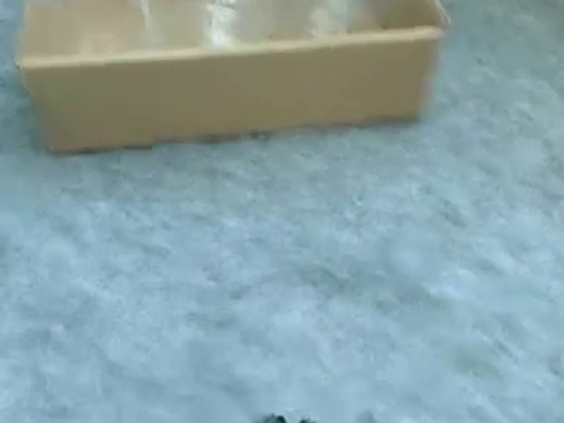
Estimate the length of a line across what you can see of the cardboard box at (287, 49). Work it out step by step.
Actual span: about 15.1 cm
Edge pixels: (17, 49), (437, 49)
Span in pixels = 437 - 17 = 420 px
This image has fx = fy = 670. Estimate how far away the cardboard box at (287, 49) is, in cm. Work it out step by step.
Depth = focal length * actual span / span in pixels = 670 * 15.1 / 420 = 24.1 cm
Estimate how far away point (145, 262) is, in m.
0.232
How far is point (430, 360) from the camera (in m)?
0.213
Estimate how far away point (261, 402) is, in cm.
20.2
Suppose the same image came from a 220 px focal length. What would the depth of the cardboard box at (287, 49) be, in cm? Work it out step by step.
Depth = focal length * actual span / span in pixels = 220 * 15.1 / 420 = 7.9 cm
